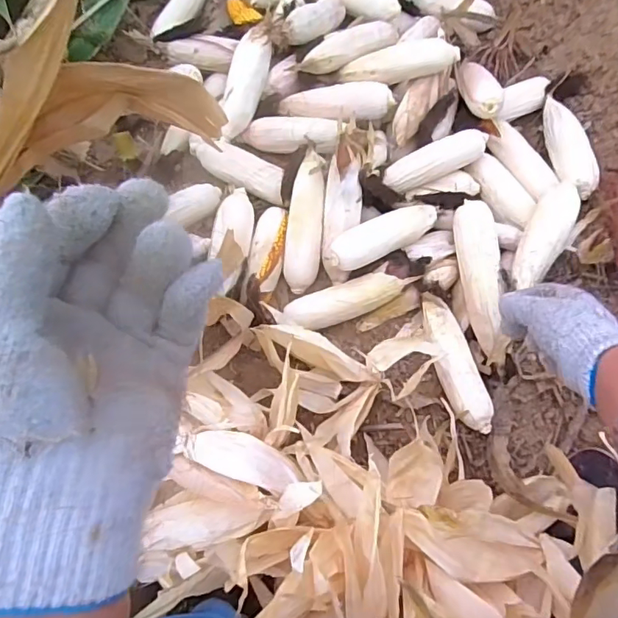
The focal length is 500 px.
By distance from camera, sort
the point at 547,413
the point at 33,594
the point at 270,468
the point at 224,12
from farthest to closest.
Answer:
the point at 224,12, the point at 547,413, the point at 270,468, the point at 33,594

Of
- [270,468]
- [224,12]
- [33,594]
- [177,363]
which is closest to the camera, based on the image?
[33,594]

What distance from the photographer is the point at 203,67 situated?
0.90 m

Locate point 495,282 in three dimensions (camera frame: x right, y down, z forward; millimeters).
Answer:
(275, -40, 739)

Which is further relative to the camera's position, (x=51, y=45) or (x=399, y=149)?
(x=399, y=149)

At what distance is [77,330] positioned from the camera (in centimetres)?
22.4

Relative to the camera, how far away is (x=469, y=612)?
51.1 centimetres

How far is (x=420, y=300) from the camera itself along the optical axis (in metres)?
0.79

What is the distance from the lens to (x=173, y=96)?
1.893 ft

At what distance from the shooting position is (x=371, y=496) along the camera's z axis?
557mm

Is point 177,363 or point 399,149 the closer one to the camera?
point 177,363

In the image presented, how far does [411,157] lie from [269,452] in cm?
50.8

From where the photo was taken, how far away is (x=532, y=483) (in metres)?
0.62

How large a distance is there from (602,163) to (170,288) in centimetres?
82.2

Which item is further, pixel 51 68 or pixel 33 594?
pixel 51 68

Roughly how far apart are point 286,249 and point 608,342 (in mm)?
497

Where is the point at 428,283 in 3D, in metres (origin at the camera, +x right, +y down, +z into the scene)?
(0.186, -0.040, 0.781)

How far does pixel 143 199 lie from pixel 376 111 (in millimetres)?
727

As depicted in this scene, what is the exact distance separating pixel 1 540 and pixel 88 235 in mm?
122

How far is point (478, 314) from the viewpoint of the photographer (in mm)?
746

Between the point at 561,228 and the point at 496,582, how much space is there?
0.49 metres

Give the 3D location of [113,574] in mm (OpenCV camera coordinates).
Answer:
(-72, 98, 185)

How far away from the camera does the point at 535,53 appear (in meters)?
0.95
